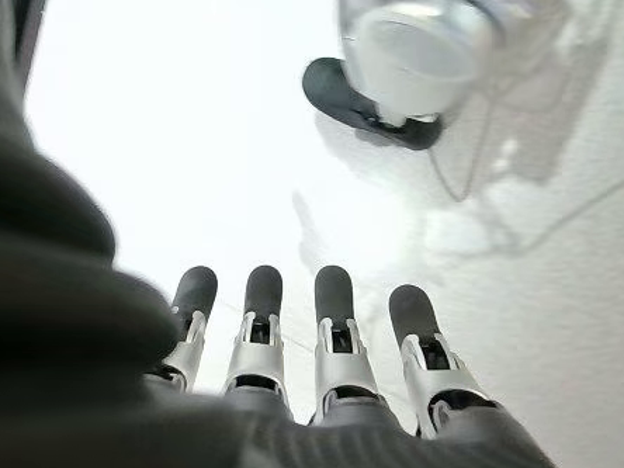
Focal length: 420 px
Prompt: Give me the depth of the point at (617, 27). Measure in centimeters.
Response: 50 cm.

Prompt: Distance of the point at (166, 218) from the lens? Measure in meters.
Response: 0.58 m.

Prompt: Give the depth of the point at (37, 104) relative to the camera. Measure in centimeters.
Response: 55 cm.

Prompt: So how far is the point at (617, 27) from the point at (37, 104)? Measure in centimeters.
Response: 70 cm.

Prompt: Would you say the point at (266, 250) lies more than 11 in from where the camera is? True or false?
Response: True.

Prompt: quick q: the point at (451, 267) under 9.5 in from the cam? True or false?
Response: False.

